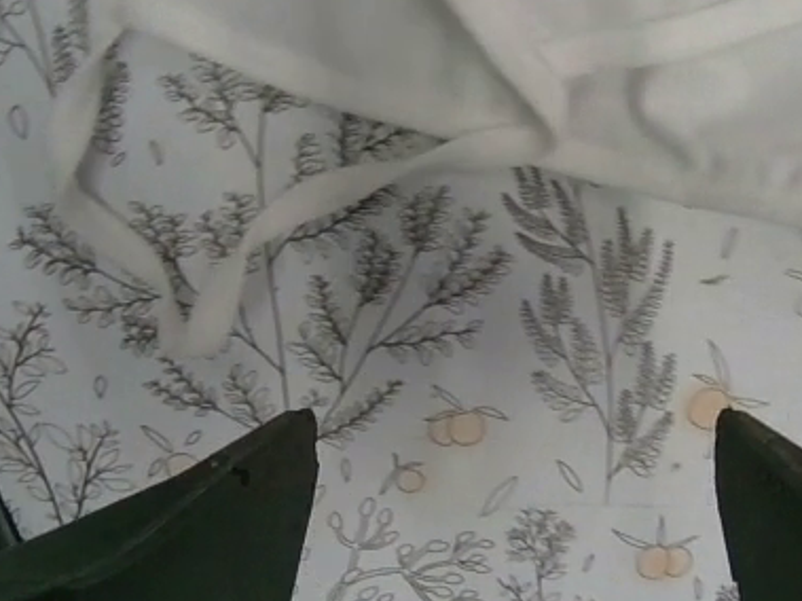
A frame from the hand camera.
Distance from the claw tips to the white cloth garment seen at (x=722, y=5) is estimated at 9 cm.
